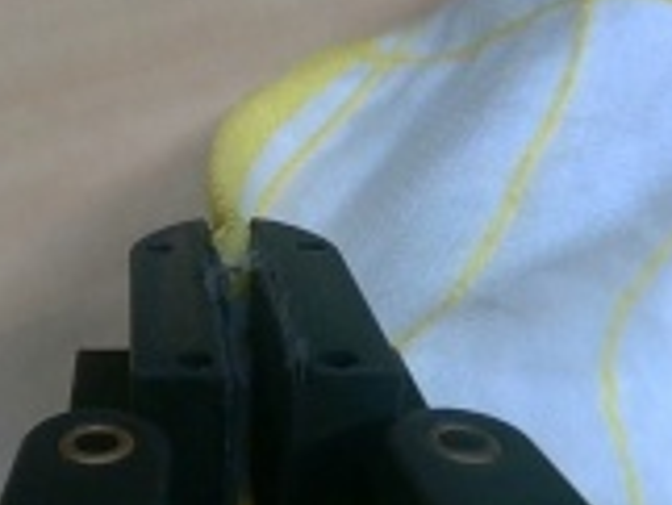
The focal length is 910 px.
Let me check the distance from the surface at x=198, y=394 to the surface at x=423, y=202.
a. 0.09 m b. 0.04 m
a
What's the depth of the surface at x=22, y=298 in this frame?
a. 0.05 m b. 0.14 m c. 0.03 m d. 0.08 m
b
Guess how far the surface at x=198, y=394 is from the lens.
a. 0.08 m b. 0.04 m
a
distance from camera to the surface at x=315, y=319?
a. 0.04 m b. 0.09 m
b
